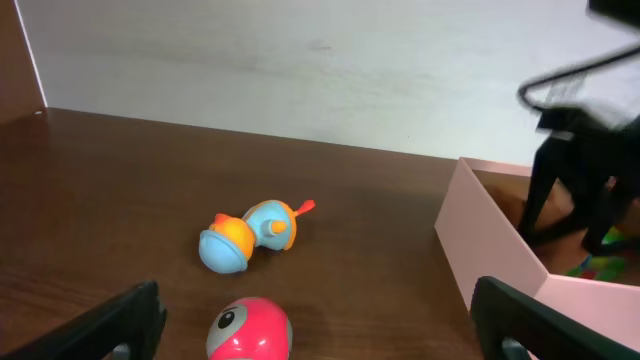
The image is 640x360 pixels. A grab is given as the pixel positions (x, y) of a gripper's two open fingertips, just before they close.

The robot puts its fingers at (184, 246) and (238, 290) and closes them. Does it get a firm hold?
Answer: No

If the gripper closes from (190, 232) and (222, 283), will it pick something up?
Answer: No

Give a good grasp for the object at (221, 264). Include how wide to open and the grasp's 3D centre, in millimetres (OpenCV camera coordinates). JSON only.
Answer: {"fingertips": [[239, 215], [275, 259]], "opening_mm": 81, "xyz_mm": [-68, 58, 343]}

